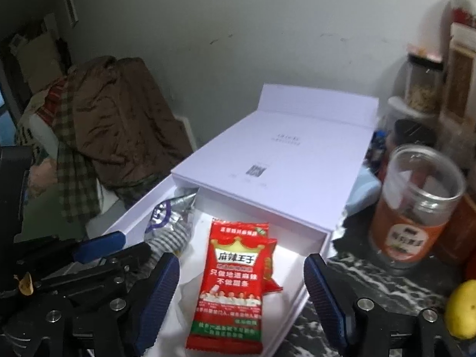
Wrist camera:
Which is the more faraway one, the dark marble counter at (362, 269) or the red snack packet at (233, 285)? dark marble counter
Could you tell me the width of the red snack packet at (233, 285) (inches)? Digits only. 2.1
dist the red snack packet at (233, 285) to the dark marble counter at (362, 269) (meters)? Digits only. 0.144
